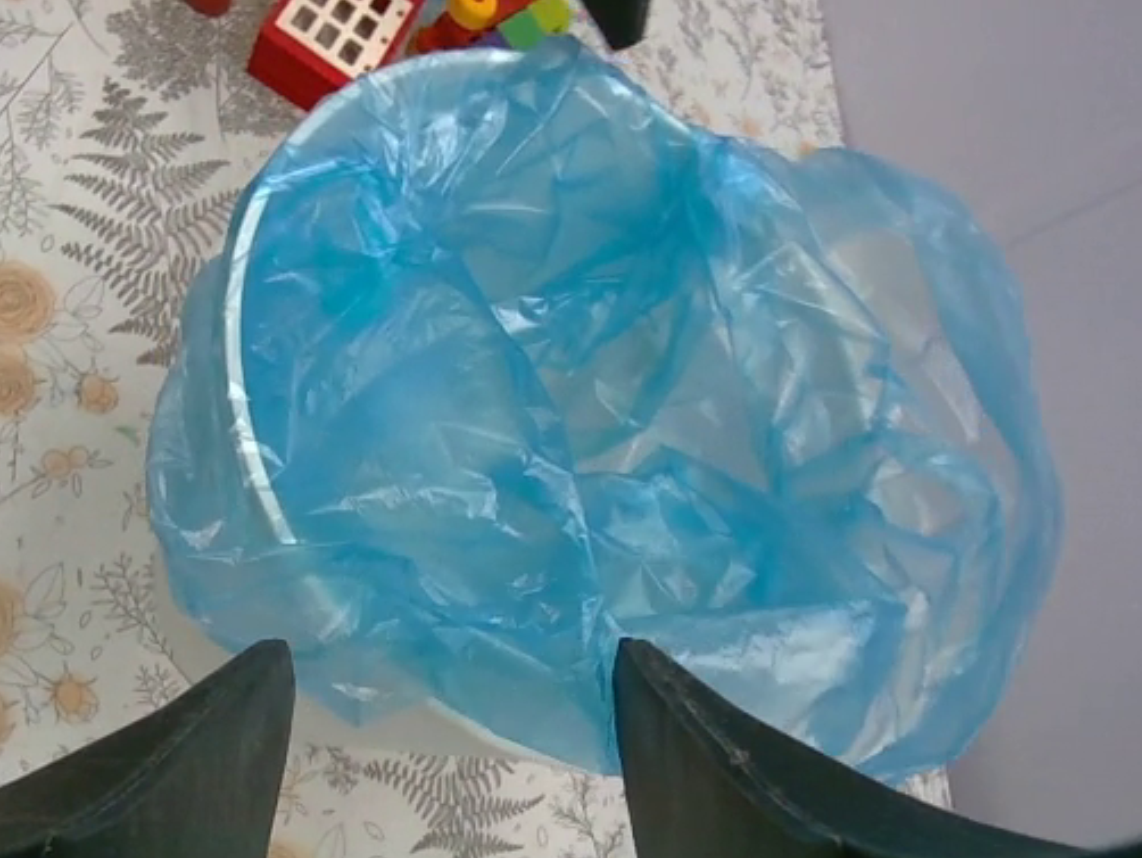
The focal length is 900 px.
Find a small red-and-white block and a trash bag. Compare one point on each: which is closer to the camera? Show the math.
Small red-and-white block: at (319, 37), depth ≈ 47.4 cm
Trash bag: at (699, 410), depth ≈ 25.5 cm
Depths: 25.5 < 47.4
Closer: trash bag
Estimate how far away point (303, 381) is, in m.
0.208
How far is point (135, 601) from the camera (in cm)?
39.8
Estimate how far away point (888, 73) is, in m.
0.693
